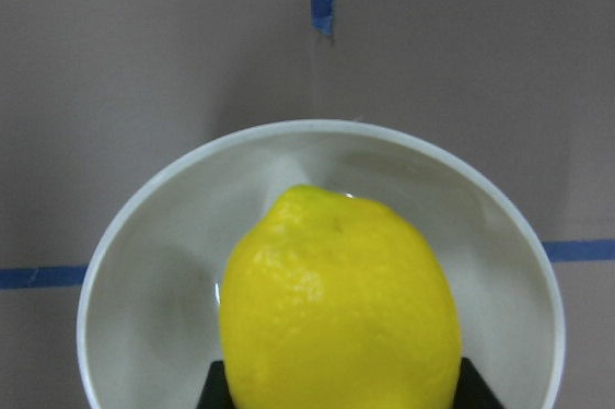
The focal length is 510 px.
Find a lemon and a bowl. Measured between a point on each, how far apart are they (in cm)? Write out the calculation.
Lemon: at (339, 331), depth ≈ 11.9 cm
Bowl: at (148, 339), depth ≈ 18.7 cm
Offset across the image ≈ 7.0 cm
Depth offset = 18.7 - 11.9 = 6.8 cm
Distance = √(offset across the image² + depth offset²) = √(7.0² + 6.8²) = 9.8 cm
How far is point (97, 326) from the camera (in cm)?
16.1
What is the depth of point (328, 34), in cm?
19.8
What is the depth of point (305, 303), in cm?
12.0
